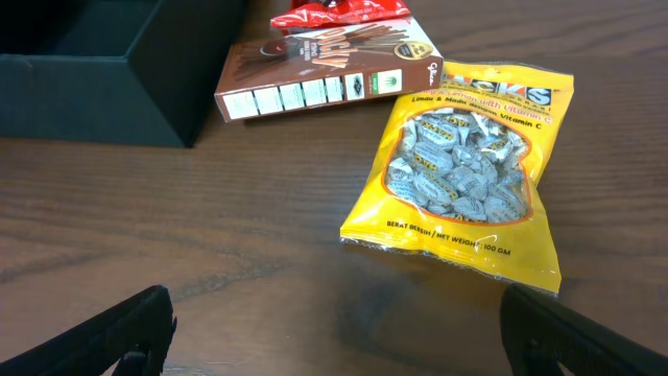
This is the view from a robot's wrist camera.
How far should the hand move laterally to line up with the box @ x=337, y=66? 0.3cm to the right
How far should the hand move laterally to line up with the yellow bag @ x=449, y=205? 6.2cm to the right
how much further does the gripper need to advance to be level with the box @ x=337, y=66 15.9cm
up or down in the cam view to aim at the box @ x=337, y=66 up
depth of the yellow bag 17.9cm
